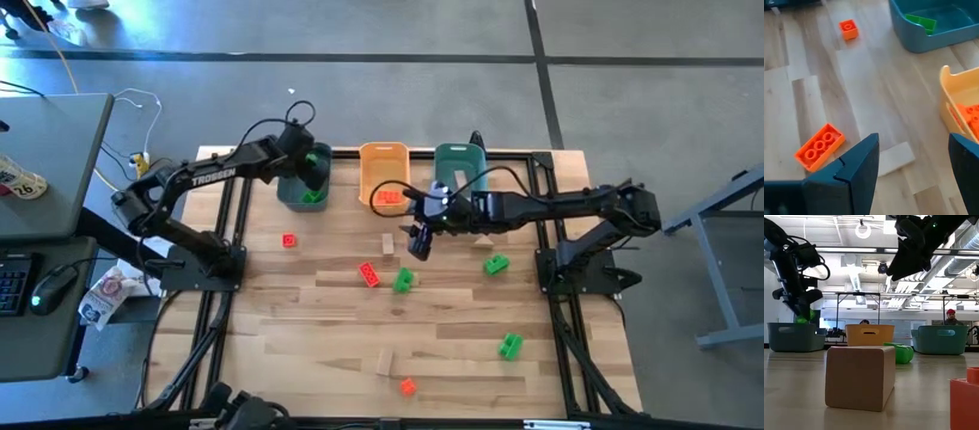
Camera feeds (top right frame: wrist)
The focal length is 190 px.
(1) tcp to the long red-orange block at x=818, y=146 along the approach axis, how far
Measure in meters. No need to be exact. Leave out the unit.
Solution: 0.14
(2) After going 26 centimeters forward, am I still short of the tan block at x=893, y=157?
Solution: No
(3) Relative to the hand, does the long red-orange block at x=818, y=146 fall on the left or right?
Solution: left
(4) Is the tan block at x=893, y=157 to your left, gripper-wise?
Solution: Yes
